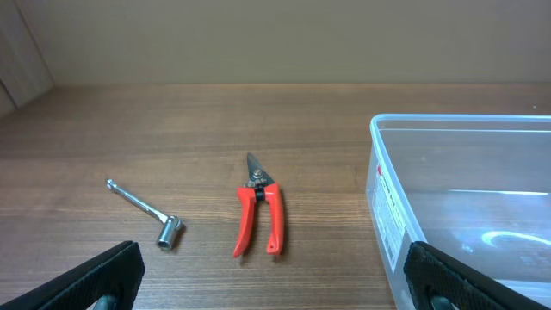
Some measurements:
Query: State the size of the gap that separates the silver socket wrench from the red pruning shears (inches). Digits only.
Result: 2.4
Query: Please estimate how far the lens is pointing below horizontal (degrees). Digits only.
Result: 37
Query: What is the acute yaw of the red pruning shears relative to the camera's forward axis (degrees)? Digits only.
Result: 0
